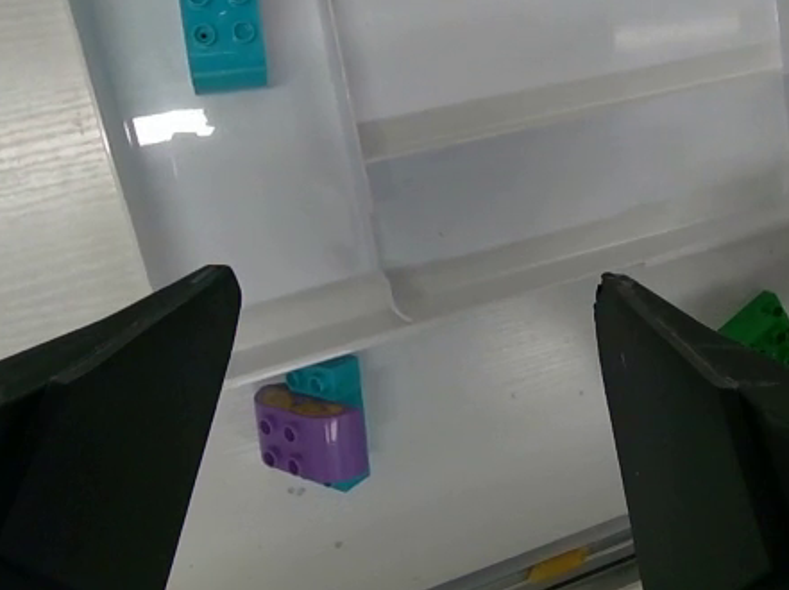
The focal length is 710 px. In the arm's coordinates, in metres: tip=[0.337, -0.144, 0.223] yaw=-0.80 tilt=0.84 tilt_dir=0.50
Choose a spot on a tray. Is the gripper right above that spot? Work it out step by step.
Tray: at (555, 67)
Where the gripper would land: (308, 206)
Gap right in the image ≈ 0.130 m
Gap up in the image ≈ 0.073 m
Image right, in the arm's axes = (cos(yaw), sin(yaw)) = (cos(-0.80), sin(-0.80)) = (0.697, -0.717)
Image up, in the arm's axes = (-sin(yaw), cos(yaw)) = (0.717, 0.697)
Move = gap right × image right + gap up × image up = 0.130 × (0.697, -0.717) + 0.073 × (0.717, 0.697) = (0.143, -0.042) m
New position = tip + move = (0.337, -0.144) + (0.143, -0.042) = (0.480, -0.186) m
Distance to move = √(0.143² + (-0.042)²) = 0.149 m
Lined up (within 0.02 m)? 0.149 ≥ 0.02, so no
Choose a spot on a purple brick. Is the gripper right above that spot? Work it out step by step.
Purple brick: at (313, 440)
Where the gripper would land: (308, 206)
Gap right in the image ≈ -0.003 m
Gap up in the image ≈ -0.103 m
Image right, in the arm's axes = (cos(yaw), sin(yaw)) = (cos(-0.80), sin(-0.80)) = (0.697, -0.717)
Image up, in the arm's axes = (-sin(yaw), cos(yaw)) = (0.717, 0.697)
Move = gap right × image right + gap up × image up = -0.003 × (0.697, -0.717) + (-0.103) × (0.717, 0.697) = (-0.076, -0.070) m
New position = tip + move = (0.337, -0.144) + (-0.076, -0.070) = (0.261, -0.214) m
Distance to move = √((-0.076)² + (-0.070)²) = 0.103 m
Lined up (within 0.02 m)? 0.103 ≥ 0.02, so no
